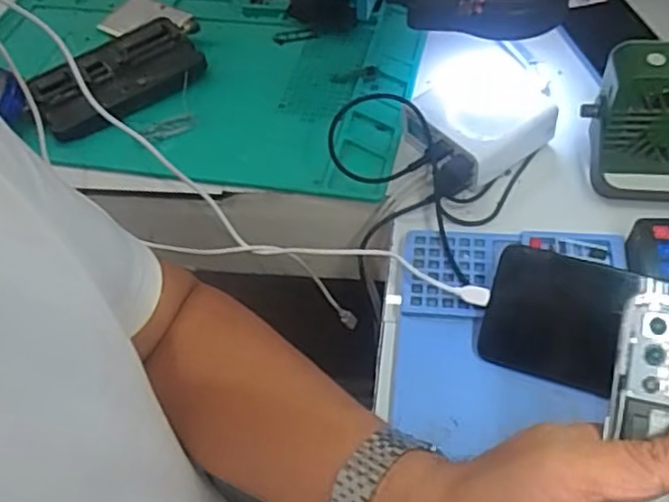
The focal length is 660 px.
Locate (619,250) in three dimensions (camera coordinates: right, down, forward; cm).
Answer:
(19.5, 0.0, 44.3)

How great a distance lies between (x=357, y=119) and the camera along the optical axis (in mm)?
564

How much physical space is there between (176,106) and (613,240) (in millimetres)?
382

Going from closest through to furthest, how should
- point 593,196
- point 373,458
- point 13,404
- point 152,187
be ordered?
point 13,404 → point 373,458 → point 593,196 → point 152,187

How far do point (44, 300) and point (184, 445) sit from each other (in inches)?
5.84

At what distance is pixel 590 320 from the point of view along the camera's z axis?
1.295 ft

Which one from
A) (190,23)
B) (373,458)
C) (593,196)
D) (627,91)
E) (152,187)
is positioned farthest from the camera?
(190,23)

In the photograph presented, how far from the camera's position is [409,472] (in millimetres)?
294

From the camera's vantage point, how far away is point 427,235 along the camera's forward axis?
1.531 feet

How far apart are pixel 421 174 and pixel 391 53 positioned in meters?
0.162

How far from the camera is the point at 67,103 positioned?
0.603 m

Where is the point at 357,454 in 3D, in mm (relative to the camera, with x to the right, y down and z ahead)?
(11, 97, 315)

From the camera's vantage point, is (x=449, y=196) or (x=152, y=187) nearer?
(x=449, y=196)

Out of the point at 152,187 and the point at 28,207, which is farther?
the point at 152,187

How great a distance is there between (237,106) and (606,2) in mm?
370

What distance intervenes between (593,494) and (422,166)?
290mm

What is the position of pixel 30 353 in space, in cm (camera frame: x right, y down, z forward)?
(-11.8, 4.0, 26.1)

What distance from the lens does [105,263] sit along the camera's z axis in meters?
0.322

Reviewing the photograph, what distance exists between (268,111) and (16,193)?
0.335 meters

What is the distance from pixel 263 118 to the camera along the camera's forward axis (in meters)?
0.578

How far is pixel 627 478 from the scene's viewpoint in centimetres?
24.2

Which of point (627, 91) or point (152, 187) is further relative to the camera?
point (152, 187)

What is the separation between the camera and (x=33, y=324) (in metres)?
0.264
